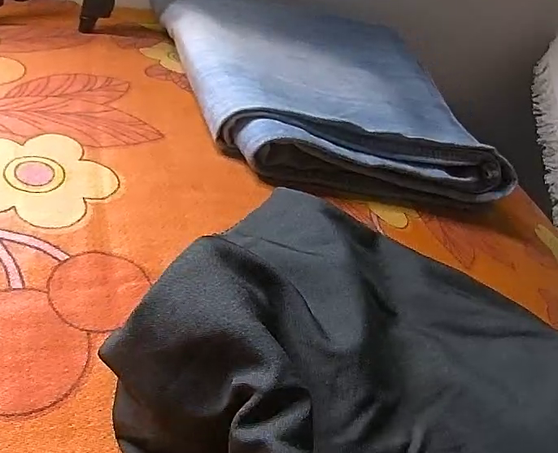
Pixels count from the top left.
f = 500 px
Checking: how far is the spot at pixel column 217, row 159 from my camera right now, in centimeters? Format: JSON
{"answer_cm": 25.6}

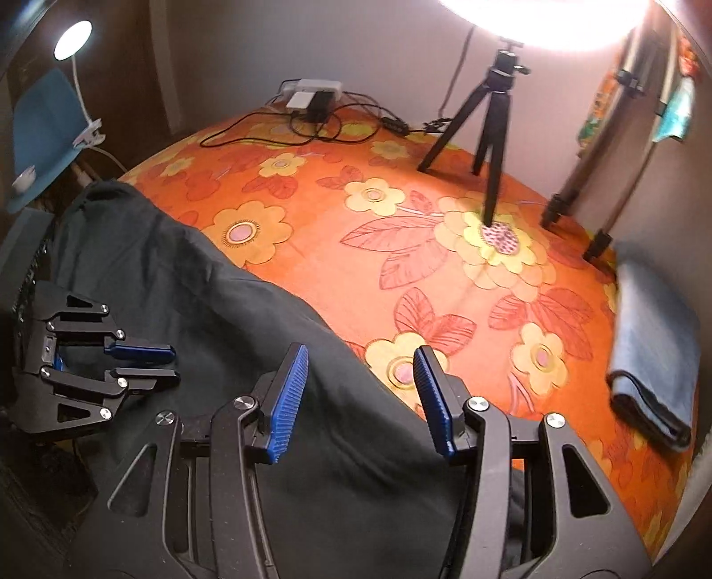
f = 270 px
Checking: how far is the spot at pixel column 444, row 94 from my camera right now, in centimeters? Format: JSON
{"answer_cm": 34.1}

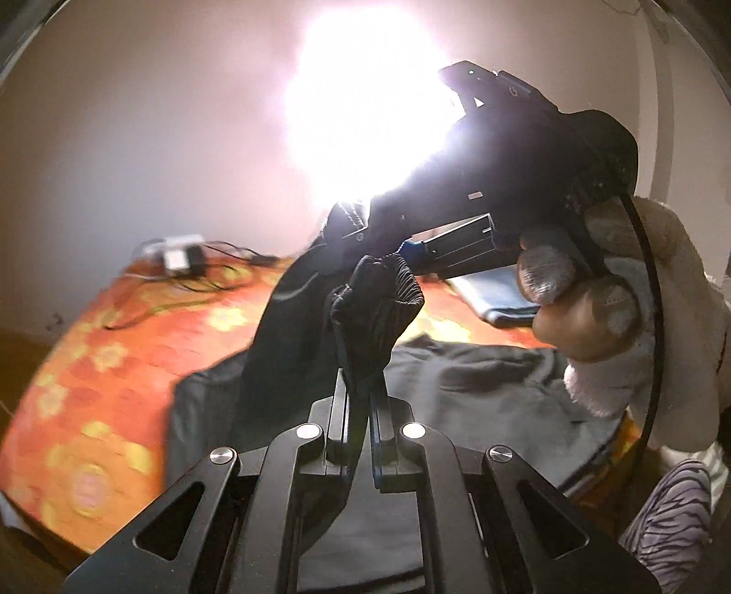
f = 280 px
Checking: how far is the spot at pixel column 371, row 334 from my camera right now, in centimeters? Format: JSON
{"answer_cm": 10.4}

